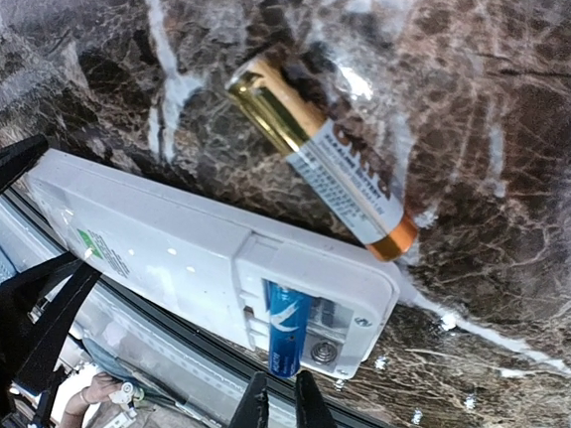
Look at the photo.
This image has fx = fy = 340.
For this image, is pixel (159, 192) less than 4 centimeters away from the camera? No
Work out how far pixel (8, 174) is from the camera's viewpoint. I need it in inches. ~3.6 inches
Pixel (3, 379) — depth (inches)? ~4.1 inches
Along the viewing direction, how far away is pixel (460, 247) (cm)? ~6.4 centimeters
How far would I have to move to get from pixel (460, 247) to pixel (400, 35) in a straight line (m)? ~0.043 meters
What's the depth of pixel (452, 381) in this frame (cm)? ~10.1 centimeters
